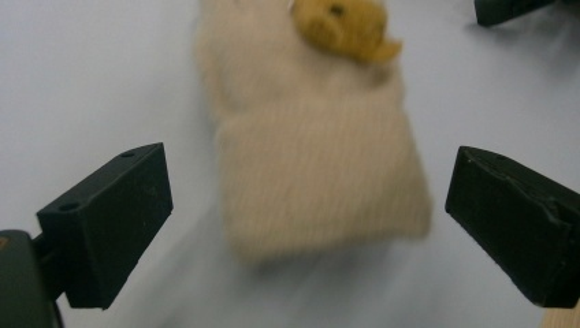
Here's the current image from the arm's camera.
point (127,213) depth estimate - 2.7 inches
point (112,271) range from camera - 2.5 inches
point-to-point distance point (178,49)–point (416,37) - 6.1 inches
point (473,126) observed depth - 6.9 inches
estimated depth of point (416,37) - 7.9 inches
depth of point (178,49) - 6.7 inches
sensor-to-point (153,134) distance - 5.7 inches
